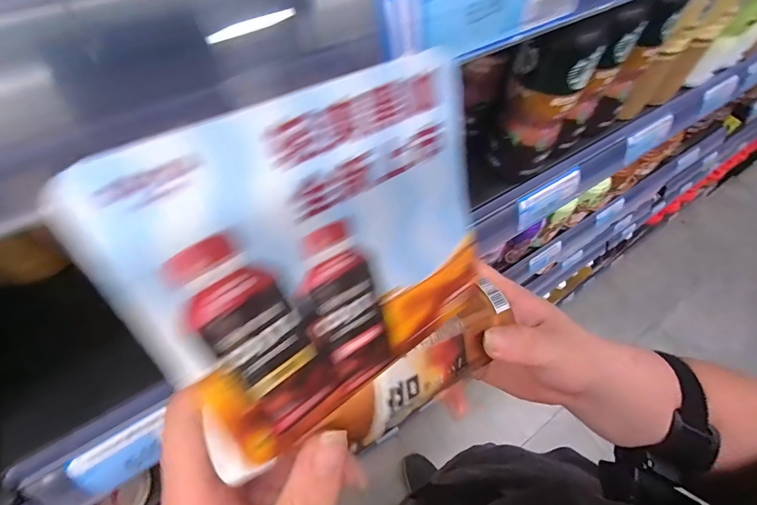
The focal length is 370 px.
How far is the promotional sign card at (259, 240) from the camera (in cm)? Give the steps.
Endpoints: (112, 307), (459, 71)
True span ~ 10.2 cm
Span in the image = sqrt((459 - 112)**2 + (307 - 71)**2) = 420 px
Depth = focal length * true span / span in the image = 370 * 10.2 / 420 = 9.0 cm
